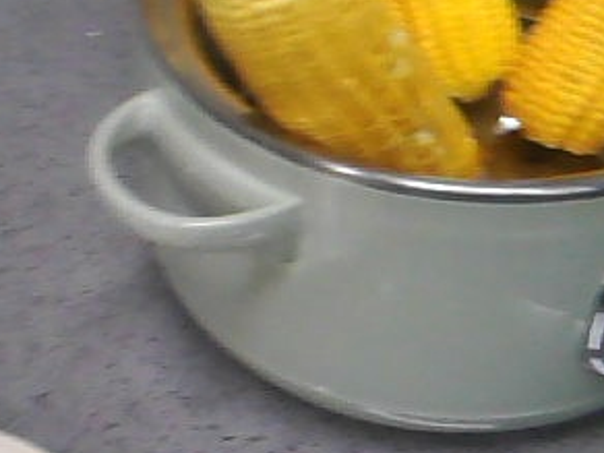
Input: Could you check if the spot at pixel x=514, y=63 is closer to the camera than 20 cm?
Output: nope
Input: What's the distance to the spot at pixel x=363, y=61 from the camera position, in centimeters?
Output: about 28 cm
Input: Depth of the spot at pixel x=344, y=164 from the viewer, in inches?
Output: about 11 in
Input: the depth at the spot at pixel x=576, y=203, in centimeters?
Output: about 28 cm
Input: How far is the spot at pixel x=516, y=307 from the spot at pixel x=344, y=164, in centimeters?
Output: about 7 cm
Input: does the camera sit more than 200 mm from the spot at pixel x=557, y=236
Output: yep
